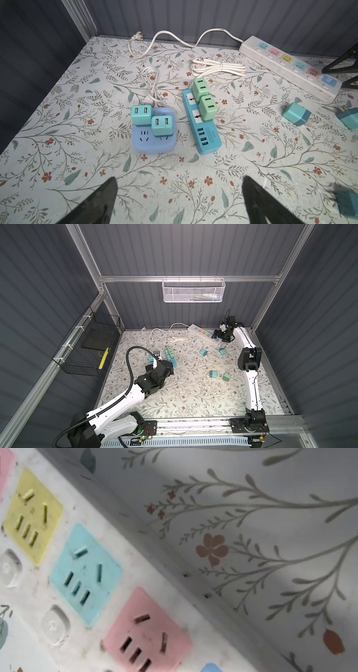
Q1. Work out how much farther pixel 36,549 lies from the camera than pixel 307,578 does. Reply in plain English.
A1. Looks like 3.0 cm.

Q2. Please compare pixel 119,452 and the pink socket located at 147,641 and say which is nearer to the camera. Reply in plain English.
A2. The pink socket located at 147,641 sits closer.

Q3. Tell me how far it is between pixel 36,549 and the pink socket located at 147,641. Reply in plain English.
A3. approx 7.2 cm

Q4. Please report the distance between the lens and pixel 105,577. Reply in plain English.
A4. Estimated at 11.5 cm.

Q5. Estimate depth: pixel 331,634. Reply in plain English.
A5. The depth is 9.9 cm.

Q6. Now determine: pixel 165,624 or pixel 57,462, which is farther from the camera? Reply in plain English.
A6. Pixel 57,462 is further.

